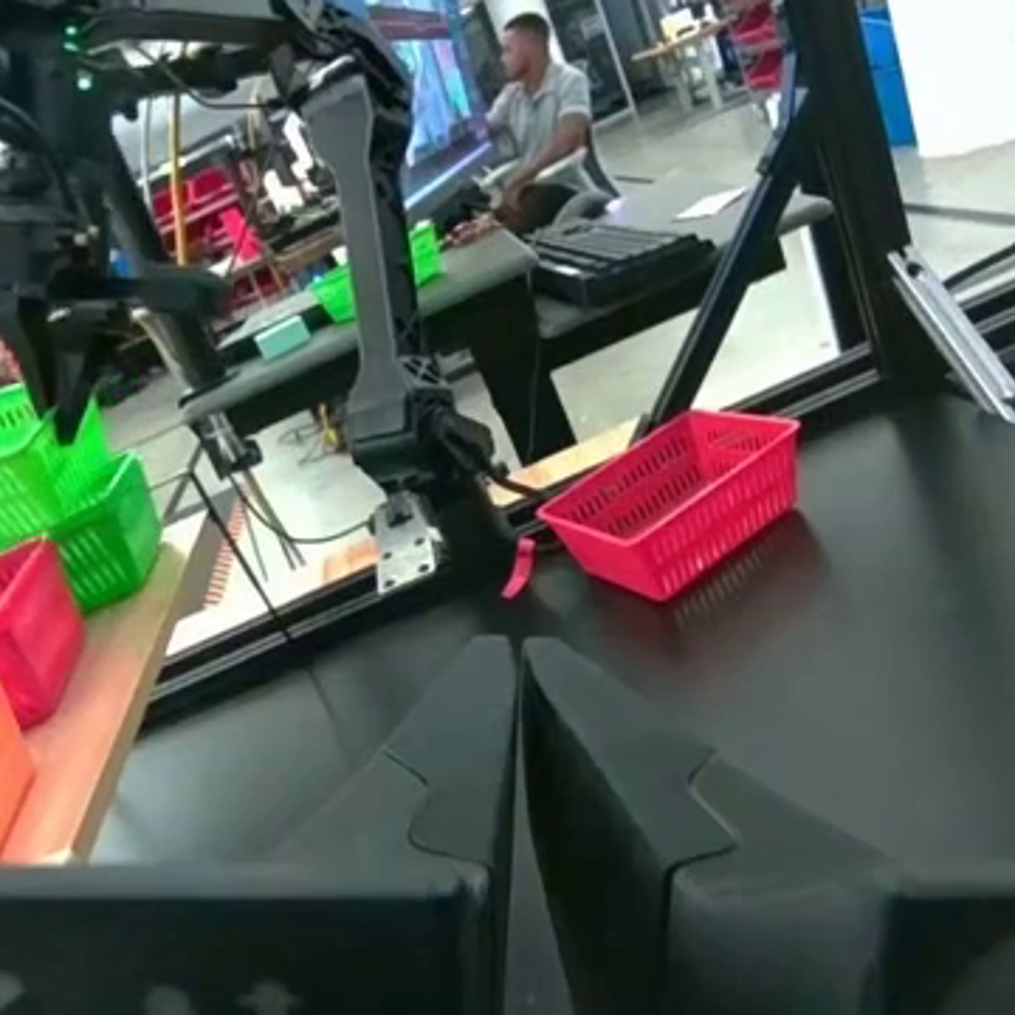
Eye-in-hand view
With the gripper opened to 11 in, will the red basket at (641, 545) fit between the fingers?
(A) Yes
(B) No
Answer: (A) Yes
Along the viewing direction, how far away is the red basket at (641, 545)?
(A) 34 in
(B) 22 in
Answer: (B) 22 in
